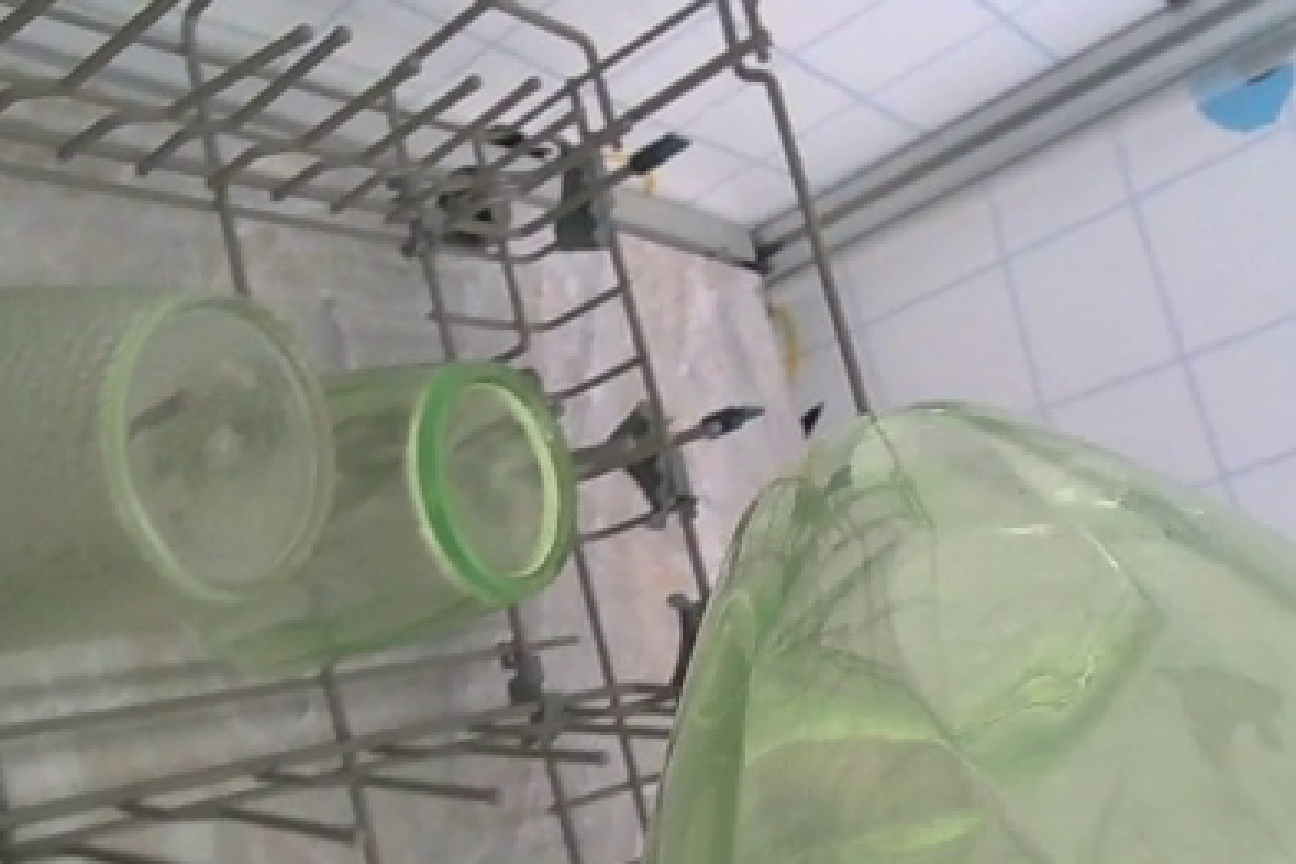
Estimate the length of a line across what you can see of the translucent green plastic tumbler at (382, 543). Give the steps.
Real size: about 7.0 cm
Edges: (340, 377), (408, 642)
Apparent size = sqrt((408 - 340)^2 + (642 - 377)^2) = 274 px
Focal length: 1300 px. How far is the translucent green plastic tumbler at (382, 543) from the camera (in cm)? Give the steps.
Distance = focal length * real size / apparent size = 1300 * 7.0 / 274 = 33.2 cm
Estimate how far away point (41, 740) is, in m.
0.357
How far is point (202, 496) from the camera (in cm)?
23.5
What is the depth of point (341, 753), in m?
0.434
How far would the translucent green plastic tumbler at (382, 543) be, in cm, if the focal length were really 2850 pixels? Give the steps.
Distance = focal length * real size / apparent size = 2850 * 7.0 / 274 = 72.8 cm
